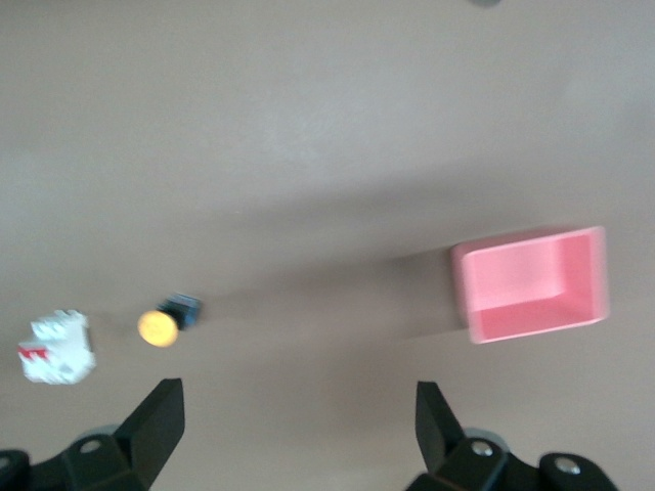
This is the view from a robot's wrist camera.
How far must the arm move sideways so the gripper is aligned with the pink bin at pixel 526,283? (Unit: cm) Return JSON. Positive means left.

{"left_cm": -26.6}

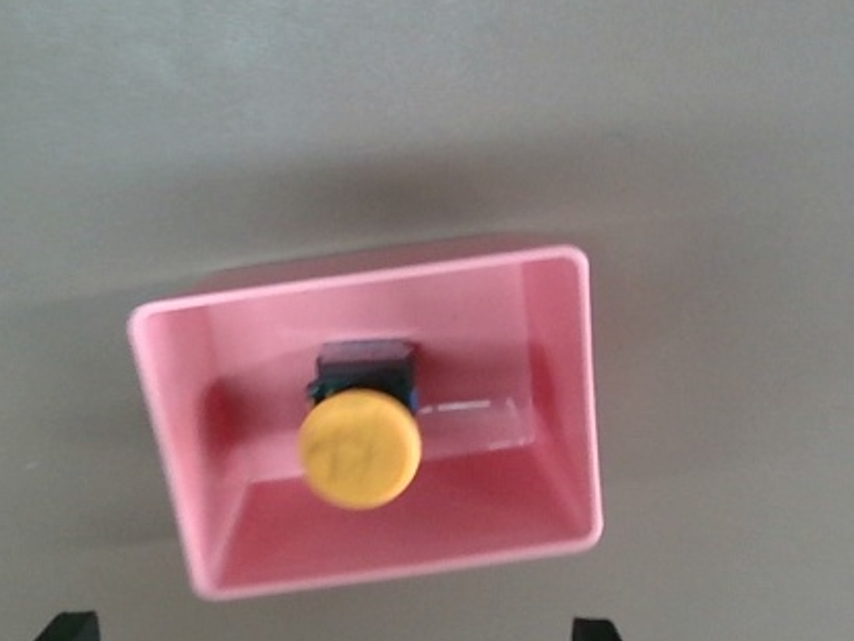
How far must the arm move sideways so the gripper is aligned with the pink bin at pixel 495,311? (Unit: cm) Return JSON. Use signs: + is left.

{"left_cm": -5.3}

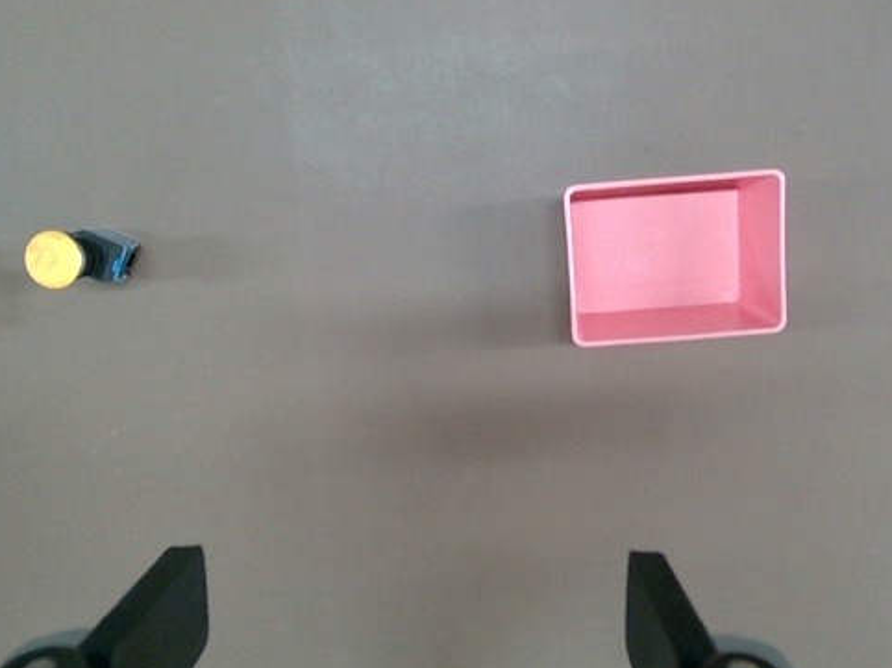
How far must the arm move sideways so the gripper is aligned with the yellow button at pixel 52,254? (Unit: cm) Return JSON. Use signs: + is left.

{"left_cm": 26.8}

